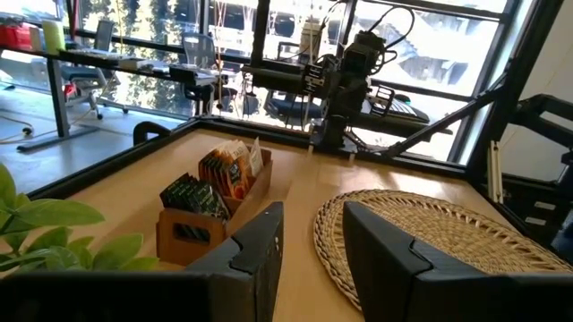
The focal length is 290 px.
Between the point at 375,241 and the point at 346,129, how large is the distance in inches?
27.17

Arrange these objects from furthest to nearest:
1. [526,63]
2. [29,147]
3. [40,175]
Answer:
1. [29,147]
2. [40,175]
3. [526,63]

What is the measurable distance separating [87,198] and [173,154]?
215mm

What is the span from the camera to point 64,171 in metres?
2.106

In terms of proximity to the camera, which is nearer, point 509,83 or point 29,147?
point 509,83

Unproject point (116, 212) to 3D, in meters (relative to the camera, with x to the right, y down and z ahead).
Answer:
(-0.233, 0.066, 0.390)

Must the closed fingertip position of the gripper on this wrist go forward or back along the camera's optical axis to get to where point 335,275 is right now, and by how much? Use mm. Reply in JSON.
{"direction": "forward", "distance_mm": 228}

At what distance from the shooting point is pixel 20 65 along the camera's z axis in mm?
3296

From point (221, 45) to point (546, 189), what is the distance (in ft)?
10.366

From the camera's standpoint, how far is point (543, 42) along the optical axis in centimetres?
61.5

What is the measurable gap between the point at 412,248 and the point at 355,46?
0.600 m

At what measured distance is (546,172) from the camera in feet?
9.450

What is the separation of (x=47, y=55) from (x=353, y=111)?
247.2 cm

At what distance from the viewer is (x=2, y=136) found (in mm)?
2435

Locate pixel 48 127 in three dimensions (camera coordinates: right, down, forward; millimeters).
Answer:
(-2302, -351, 2745)

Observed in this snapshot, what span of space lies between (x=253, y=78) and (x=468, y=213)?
885 mm

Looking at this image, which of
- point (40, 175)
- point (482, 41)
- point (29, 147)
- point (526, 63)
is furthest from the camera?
point (482, 41)

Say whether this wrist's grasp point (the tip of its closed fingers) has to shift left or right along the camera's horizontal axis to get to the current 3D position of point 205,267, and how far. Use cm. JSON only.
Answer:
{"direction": "left", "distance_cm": 2.7}

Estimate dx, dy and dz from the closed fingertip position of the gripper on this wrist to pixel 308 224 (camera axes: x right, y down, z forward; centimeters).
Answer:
(1.9, 7.3, 32.7)

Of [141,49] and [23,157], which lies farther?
[141,49]

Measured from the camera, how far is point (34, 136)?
2.521m

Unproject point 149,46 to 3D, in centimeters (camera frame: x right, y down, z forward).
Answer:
(-161.7, -136.3, 334.3)

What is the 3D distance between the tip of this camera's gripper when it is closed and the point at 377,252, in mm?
34

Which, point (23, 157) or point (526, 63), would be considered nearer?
point (526, 63)

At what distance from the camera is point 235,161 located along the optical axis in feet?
1.389

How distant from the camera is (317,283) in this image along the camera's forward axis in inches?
12.83

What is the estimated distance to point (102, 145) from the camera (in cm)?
265.8
